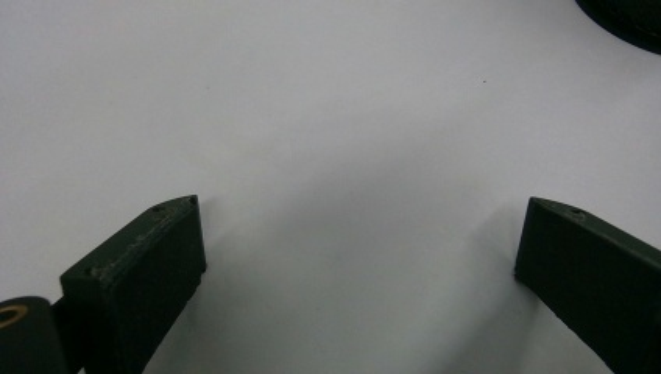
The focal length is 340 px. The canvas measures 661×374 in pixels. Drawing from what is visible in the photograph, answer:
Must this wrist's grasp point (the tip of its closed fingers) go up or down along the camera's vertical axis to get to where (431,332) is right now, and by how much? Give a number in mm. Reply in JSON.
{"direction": "down", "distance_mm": 34}

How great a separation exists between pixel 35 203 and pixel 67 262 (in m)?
0.027

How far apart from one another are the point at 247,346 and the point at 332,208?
48 mm

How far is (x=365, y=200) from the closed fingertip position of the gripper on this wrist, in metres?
0.004

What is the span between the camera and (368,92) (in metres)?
0.131

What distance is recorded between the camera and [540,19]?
0.149m

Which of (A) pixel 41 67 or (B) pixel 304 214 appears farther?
(A) pixel 41 67

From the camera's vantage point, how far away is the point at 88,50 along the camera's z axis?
0.143 m

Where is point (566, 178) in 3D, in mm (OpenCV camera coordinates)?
(80, -3, 114)

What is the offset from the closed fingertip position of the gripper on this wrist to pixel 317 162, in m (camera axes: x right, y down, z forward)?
(-0.014, -0.016, 0.004)

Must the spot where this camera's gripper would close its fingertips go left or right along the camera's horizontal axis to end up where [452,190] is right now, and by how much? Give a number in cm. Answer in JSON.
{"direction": "right", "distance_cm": 3.1}

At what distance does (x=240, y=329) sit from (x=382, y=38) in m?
0.125

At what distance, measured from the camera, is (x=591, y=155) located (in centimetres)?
11.8

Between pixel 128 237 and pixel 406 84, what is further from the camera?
pixel 406 84

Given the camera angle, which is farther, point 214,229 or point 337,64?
point 337,64

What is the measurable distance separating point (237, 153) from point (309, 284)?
0.172 ft

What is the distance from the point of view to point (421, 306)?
98 millimetres

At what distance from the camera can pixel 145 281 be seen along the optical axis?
2.47 inches

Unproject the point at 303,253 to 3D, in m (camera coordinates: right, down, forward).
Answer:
(-0.008, 0.020, 0.104)

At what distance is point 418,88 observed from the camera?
0.432 ft

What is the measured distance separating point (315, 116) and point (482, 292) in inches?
3.20

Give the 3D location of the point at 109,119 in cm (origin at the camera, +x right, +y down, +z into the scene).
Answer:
(-8.3, -2.6, 12.7)

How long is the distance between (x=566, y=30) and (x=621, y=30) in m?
0.020

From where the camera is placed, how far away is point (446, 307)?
98 millimetres

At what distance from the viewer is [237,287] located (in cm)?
10.0

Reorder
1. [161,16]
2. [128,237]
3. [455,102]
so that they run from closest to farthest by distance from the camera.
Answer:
[128,237] < [455,102] < [161,16]

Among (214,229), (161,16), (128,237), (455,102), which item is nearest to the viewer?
(128,237)
